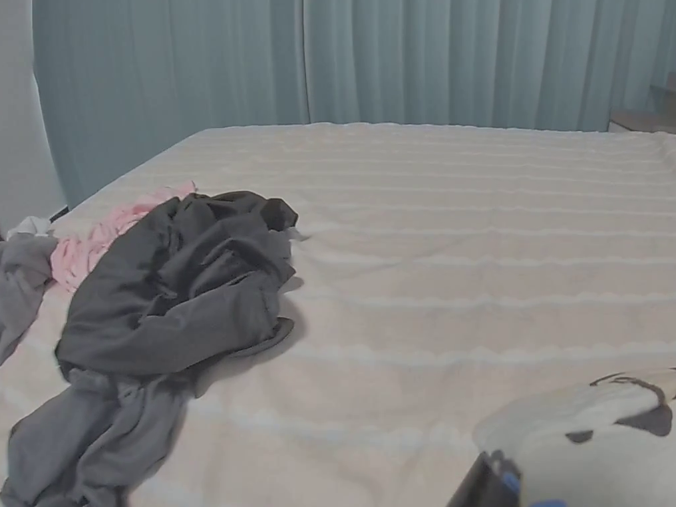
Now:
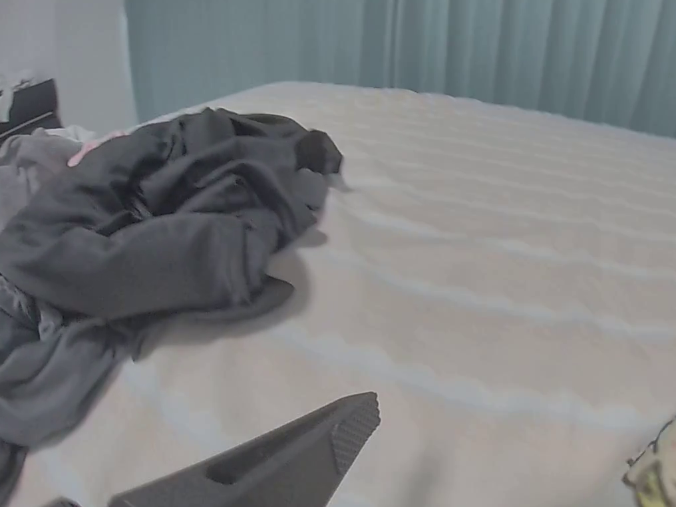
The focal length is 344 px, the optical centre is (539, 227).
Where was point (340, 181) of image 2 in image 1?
[296, 232]
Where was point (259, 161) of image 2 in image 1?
[242, 235]
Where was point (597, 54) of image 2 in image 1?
[496, 60]
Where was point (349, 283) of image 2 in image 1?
[330, 309]
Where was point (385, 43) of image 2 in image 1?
[295, 76]
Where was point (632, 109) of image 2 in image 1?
[535, 106]
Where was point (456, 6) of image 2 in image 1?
[358, 31]
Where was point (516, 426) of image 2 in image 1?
[453, 371]
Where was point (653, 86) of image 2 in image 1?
[552, 82]
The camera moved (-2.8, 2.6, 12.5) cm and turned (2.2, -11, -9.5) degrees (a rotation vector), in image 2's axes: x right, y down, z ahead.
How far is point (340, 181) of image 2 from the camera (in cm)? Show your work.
Match in image 1: (296, 232)
Lens distortion: too large to triangulate
Depth by eye ≈ 36.6 cm
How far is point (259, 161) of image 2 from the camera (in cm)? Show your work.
Match in image 1: (242, 235)
Lens distortion: too large to triangulate
Depth by eye ≈ 21.8 cm
